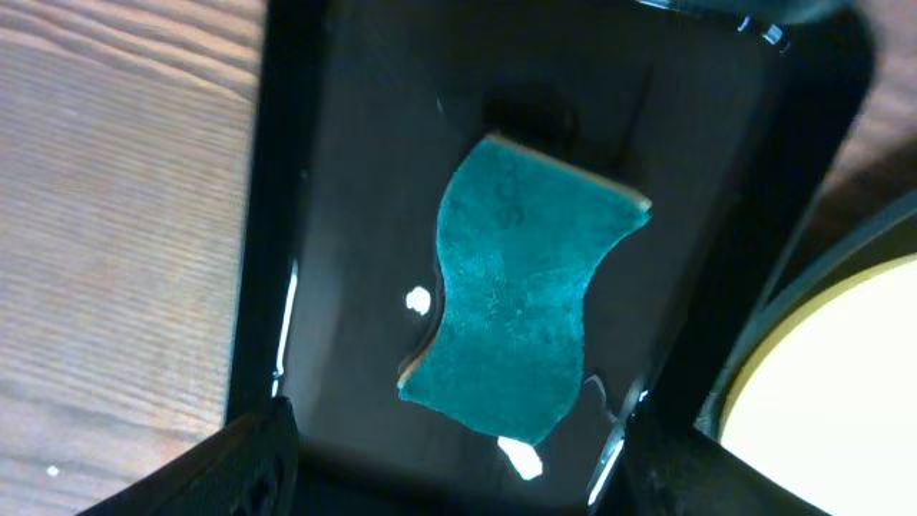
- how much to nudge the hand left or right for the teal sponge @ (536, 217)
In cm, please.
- Maybe 2.8 cm to the right.
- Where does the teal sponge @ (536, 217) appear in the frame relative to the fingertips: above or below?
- The teal sponge @ (536, 217) appears above the fingertips in the frame.
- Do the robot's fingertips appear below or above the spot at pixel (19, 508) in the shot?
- In the shot, the robot's fingertips are above the spot at pixel (19, 508).
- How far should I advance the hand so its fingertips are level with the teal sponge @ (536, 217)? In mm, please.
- Something like 92 mm.
